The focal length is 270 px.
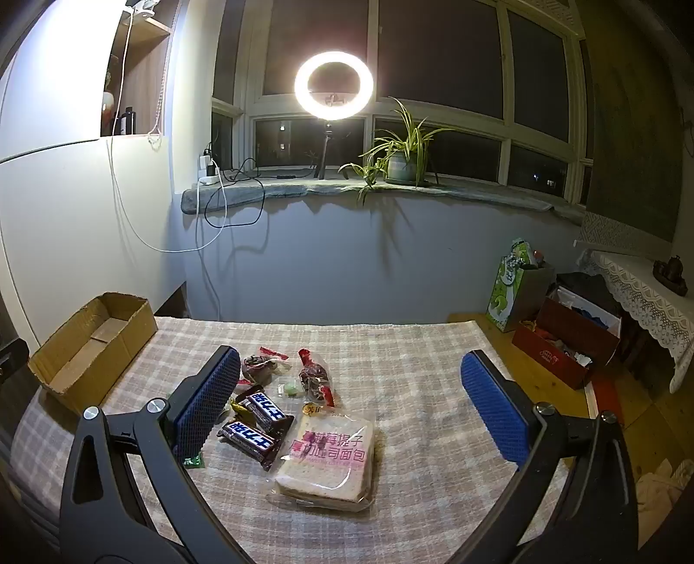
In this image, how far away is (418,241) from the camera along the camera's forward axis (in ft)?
2.681

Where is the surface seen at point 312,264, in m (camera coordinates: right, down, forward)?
(-0.114, -0.031, 0.841)

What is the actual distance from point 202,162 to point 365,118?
916 mm

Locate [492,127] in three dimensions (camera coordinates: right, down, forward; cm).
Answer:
(88.4, -90.2, 129.3)

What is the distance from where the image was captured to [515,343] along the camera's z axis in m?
0.738

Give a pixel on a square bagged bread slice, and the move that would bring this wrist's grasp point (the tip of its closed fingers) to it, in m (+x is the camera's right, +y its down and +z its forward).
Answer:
[330,460], offset (-0.018, 0.138, 0.077)

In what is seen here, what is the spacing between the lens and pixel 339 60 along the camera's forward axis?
0.700 m

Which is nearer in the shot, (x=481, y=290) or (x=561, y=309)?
(x=561, y=309)

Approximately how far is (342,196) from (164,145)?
0.604 meters

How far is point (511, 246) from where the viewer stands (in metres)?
0.821

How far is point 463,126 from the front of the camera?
51.46 inches

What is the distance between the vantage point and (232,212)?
76.1 cm

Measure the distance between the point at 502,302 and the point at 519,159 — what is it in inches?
46.51

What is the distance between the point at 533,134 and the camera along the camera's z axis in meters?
1.278

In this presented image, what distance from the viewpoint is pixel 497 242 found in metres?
0.816

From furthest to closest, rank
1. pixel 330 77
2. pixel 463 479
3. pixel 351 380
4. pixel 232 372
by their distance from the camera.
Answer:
1. pixel 330 77
2. pixel 351 380
3. pixel 463 479
4. pixel 232 372

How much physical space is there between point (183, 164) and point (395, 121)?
3.692ft

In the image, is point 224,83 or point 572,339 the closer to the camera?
point 572,339
